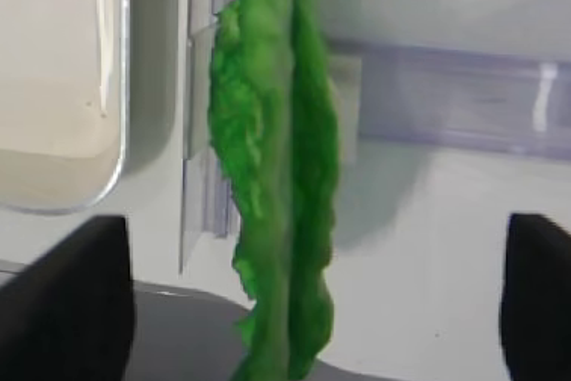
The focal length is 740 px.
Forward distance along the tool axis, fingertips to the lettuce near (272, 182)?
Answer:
1.7 centimeters
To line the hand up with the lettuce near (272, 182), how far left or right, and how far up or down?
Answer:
left 0.8 centimeters / up 0.6 centimeters
